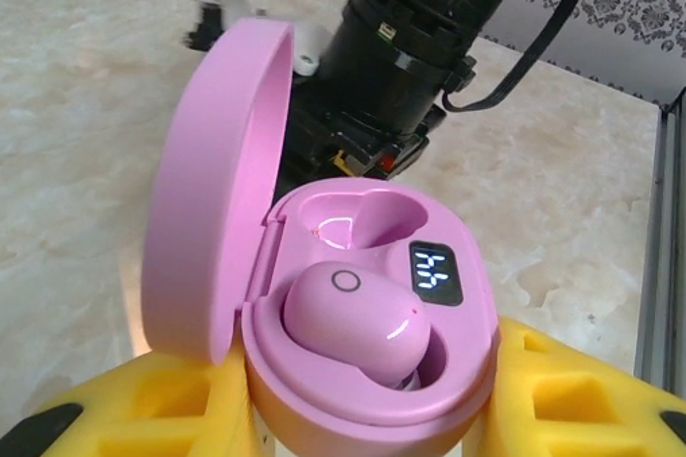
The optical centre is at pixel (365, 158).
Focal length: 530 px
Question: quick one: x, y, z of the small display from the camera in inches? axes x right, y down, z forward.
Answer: [0.5, 0.7, 3.6]

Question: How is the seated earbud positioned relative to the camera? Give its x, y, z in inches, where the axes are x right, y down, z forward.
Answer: [-0.1, 0.8, 2.8]

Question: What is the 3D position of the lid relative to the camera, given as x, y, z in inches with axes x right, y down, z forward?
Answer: [-0.6, 0.1, 2.3]

